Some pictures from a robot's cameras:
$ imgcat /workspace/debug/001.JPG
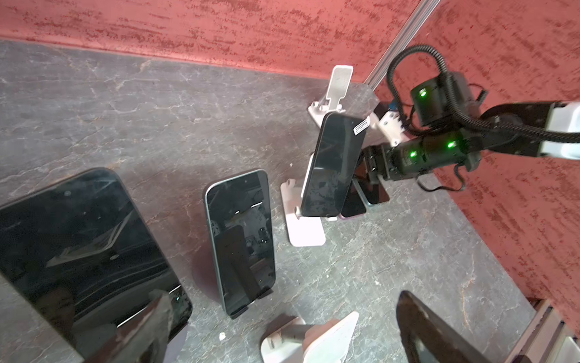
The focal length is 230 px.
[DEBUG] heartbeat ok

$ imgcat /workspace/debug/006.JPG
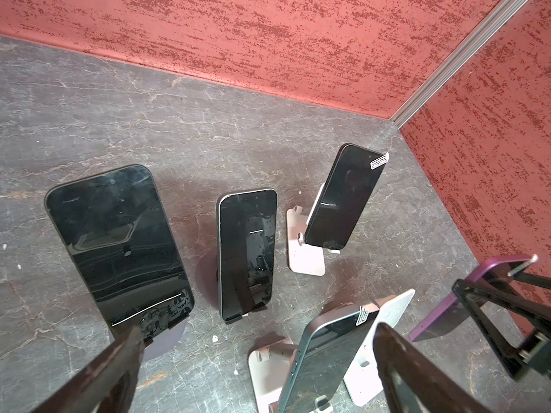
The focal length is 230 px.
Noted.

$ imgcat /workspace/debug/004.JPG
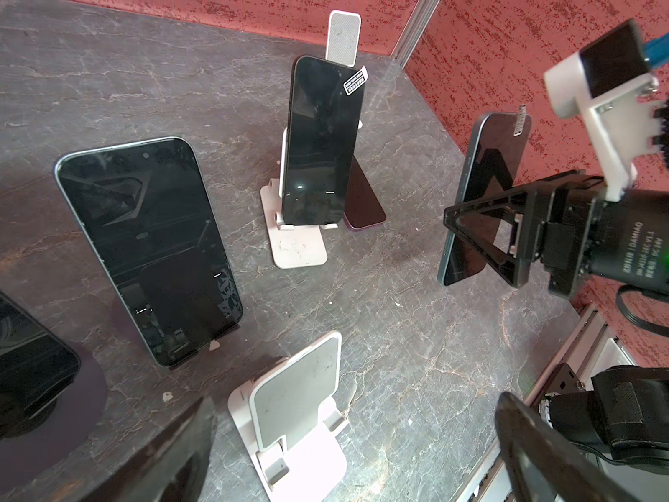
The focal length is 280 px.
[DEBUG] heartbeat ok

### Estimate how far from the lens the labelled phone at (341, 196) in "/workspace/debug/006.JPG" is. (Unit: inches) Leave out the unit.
13.1

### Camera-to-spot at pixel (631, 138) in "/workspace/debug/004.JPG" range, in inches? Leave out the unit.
5.9

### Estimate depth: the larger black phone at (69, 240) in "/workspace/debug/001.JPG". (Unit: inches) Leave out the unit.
5.6

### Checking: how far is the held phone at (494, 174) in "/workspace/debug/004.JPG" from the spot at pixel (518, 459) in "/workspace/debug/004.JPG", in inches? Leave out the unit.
8.2

